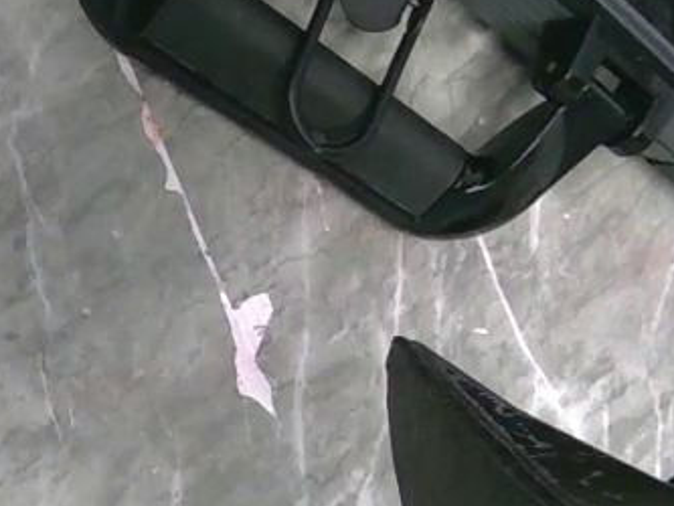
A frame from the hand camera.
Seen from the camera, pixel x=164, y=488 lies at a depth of 8.7 inches.
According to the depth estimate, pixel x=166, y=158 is 8.3 inches from the camera.
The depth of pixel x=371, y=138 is 8.5 inches.
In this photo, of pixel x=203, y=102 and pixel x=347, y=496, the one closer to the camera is pixel x=203, y=102.
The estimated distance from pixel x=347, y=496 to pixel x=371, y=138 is 4.1 inches.
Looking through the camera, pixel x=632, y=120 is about 9.0 inches away.
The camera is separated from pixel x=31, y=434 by 7.9 inches.
